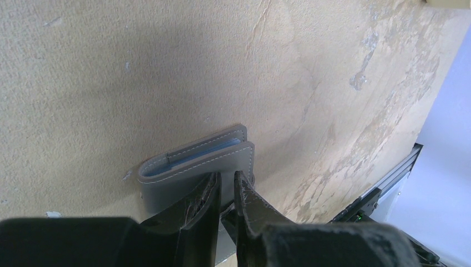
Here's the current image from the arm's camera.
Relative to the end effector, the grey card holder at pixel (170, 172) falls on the left.
